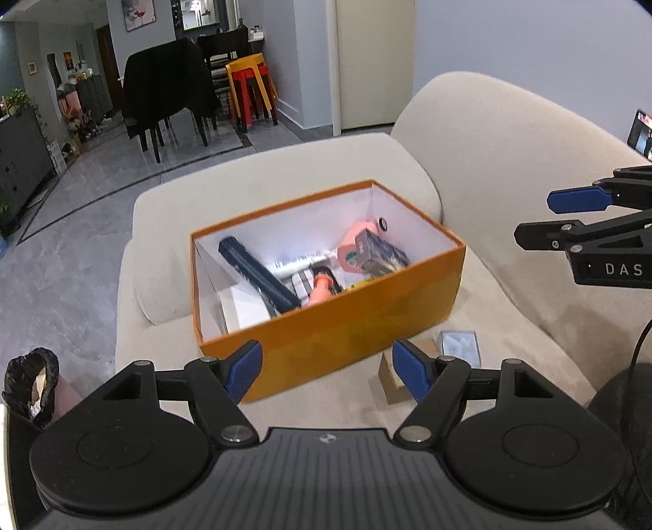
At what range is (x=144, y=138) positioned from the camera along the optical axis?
2015 mm

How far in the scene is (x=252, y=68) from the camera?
172.0 centimetres

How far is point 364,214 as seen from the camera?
1.581ft

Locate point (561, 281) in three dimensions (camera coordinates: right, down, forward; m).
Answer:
(0.346, 0.011, 0.356)

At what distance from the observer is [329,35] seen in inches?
54.93

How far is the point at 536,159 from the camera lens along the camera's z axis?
14.59 inches

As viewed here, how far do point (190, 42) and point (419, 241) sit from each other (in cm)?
198.8

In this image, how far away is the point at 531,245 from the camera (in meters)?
0.160

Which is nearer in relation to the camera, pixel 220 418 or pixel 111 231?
pixel 220 418

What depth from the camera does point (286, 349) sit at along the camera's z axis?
0.917 ft

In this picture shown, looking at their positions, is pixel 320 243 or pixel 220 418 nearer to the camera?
pixel 220 418

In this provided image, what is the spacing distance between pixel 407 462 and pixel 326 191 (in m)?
0.413

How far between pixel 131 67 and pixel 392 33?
1.671m

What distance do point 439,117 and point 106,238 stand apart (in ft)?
4.942

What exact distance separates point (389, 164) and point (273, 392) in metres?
0.477

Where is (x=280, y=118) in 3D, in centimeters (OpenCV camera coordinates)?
(-37.4, -121.5, 214.0)

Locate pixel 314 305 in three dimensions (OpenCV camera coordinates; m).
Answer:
(-0.012, 0.027, 0.261)

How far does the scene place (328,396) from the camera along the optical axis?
0.316m

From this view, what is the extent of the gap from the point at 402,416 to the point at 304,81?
1.863m

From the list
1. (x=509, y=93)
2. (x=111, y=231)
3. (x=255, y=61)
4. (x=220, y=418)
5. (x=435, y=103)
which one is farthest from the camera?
(x=255, y=61)

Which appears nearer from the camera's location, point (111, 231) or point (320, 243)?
point (320, 243)

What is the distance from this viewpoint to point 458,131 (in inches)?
19.84

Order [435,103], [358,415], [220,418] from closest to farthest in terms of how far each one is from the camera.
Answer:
[220,418] < [358,415] < [435,103]
